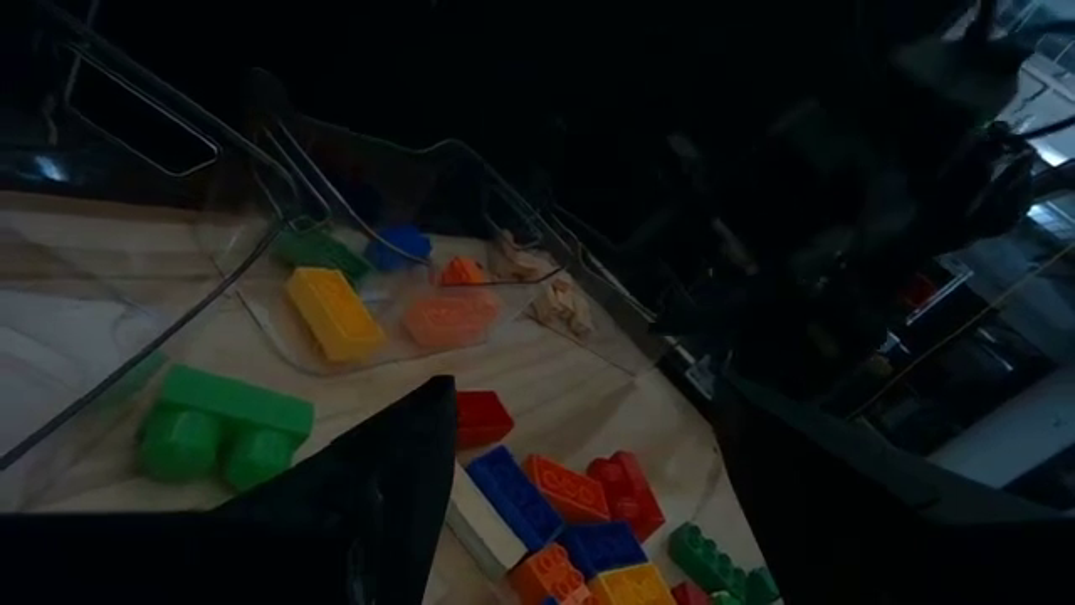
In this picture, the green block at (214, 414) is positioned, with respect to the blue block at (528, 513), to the left.
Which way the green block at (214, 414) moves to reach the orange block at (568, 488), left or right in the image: right.
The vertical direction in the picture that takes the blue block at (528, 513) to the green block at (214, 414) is up.
